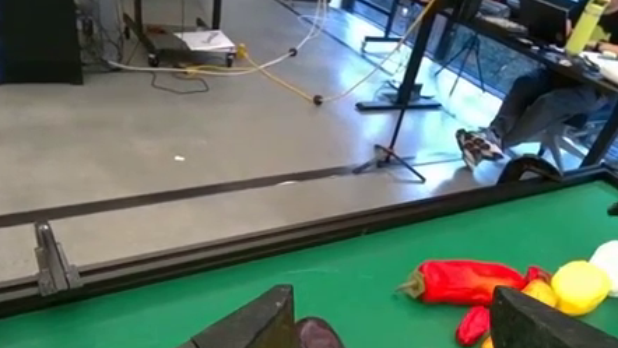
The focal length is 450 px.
- Find the left/right offset of the red pepper at (452, 283) relative to the tips of the gripper. Write numbers in words.
- Right nine centimetres.
- How far should the end effector advance along its axis to be level with the red pepper at (452, 283)? Write numbers in words.
- Twenty-six centimetres.
